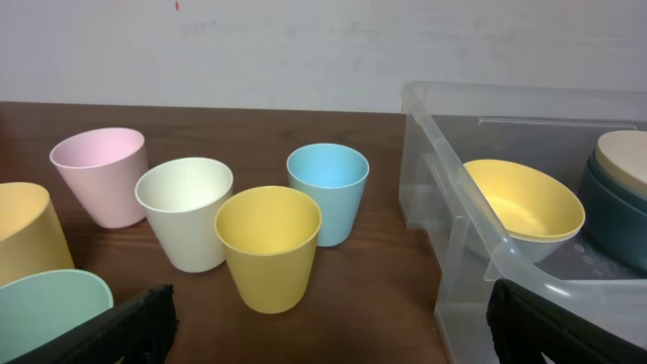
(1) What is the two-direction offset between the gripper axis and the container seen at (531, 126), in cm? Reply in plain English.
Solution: The in-plane displacement from the gripper axis to the container seen at (531, 126) amounts to 23.1 centimetres to the right and 3.2 centimetres down.
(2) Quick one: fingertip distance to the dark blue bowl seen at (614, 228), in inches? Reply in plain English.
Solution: Right now, the dark blue bowl seen at (614, 228) is 13.7 inches from the gripper tips.
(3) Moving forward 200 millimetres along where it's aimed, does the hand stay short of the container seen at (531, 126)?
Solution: Yes.
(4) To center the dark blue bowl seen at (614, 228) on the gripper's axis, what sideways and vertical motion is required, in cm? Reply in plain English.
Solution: To line the gripper up with the dark blue bowl seen at (614, 228) in its own frame, it should move 27.4 centimetres to the right and 10.2 centimetres down.
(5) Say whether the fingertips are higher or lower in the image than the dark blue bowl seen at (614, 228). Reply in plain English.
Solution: In the image, the fingertips appear lower than the dark blue bowl seen at (614, 228).
